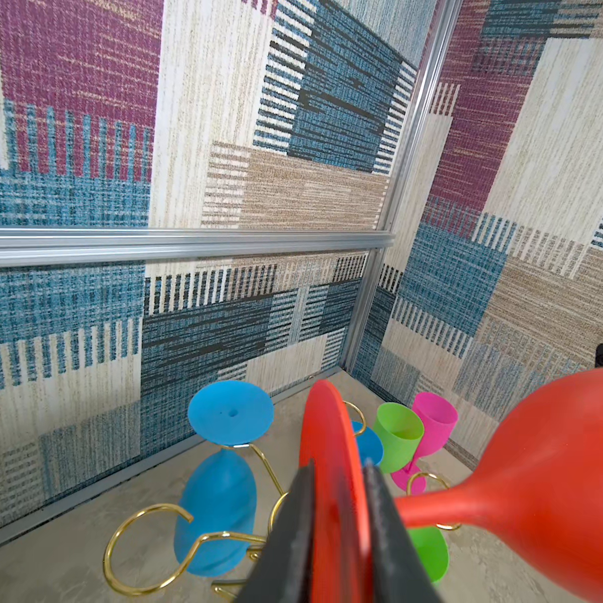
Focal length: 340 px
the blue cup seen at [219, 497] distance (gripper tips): 29.2 cm
